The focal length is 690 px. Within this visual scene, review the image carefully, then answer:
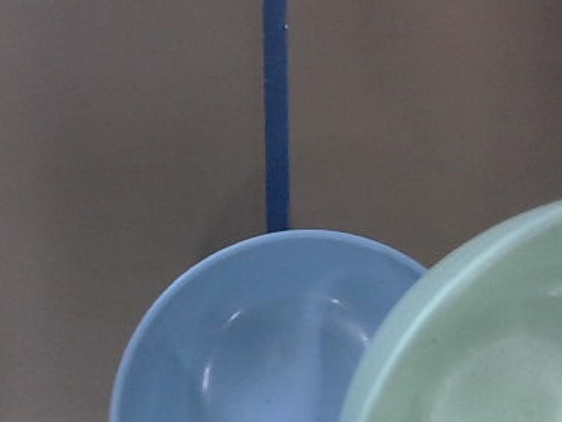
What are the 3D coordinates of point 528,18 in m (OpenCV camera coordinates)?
(0.104, -0.081, 0.296)

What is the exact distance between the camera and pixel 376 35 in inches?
11.55

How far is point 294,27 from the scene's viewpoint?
0.29m

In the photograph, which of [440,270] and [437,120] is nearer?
[440,270]

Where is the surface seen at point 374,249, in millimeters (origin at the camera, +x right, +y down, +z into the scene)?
(35, 14, 257)

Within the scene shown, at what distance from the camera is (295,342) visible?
289 millimetres

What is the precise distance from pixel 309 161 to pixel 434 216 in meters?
0.06

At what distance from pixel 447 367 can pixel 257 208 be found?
0.13 meters

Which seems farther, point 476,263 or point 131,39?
point 131,39

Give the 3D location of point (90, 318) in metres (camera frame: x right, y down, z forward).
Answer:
(-0.080, 0.045, 0.289)

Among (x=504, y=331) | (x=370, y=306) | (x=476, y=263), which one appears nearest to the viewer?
(x=476, y=263)

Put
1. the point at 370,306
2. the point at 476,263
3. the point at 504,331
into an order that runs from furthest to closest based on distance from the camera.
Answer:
the point at 370,306, the point at 504,331, the point at 476,263

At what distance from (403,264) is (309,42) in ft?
0.34

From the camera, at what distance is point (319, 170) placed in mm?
292

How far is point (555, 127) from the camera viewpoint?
29.6cm

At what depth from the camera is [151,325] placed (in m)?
0.24

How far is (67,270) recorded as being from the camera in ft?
0.95

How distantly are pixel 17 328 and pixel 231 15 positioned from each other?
0.519 feet

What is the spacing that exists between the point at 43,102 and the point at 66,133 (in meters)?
0.02

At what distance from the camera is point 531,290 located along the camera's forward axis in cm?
16.8

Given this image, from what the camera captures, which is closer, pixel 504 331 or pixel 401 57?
pixel 504 331

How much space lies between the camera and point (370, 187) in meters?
0.29
